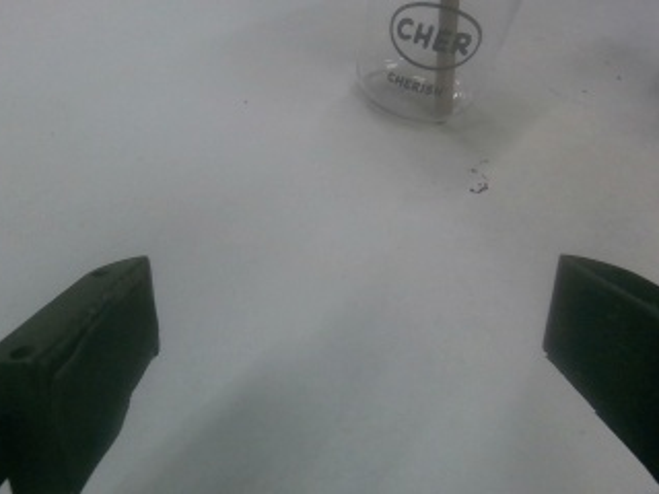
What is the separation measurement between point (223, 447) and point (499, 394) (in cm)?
9.3

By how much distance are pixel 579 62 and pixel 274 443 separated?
0.356 metres

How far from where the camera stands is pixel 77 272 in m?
0.157

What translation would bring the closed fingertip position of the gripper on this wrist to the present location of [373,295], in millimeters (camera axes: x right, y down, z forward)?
(13, 11, 59)

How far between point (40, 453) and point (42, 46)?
10.58 inches

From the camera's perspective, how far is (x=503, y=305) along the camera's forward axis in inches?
7.08

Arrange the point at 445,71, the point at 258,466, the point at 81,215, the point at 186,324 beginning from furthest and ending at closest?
the point at 445,71 > the point at 81,215 > the point at 186,324 > the point at 258,466

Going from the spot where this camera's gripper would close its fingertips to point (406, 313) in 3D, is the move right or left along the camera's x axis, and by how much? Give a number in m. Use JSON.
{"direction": "right", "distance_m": 0.025}

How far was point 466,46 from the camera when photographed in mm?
222

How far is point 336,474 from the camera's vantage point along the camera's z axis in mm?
129

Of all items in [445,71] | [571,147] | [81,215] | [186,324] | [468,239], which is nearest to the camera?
[186,324]

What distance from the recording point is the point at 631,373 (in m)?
0.076

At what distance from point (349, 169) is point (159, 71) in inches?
5.00

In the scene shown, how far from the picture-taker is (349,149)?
0.230m

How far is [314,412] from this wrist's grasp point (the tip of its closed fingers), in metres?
0.052

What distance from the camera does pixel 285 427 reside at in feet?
0.444

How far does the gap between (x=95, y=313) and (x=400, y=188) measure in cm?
16.7

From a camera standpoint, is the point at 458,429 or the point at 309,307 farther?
the point at 309,307

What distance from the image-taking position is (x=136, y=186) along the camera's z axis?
19.0cm

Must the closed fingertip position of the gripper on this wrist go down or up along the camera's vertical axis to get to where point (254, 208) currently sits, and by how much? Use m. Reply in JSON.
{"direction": "up", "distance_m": 0.024}

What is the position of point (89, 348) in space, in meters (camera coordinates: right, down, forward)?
(-0.037, 0.016, 0.067)

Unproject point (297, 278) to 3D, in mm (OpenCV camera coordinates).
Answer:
(-12, 12, 172)

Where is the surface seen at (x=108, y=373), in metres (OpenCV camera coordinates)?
(-0.037, 0.021, 0.072)

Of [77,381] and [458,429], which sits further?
[458,429]

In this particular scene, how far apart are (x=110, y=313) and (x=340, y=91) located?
0.221 metres

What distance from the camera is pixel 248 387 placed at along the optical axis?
0.141 meters
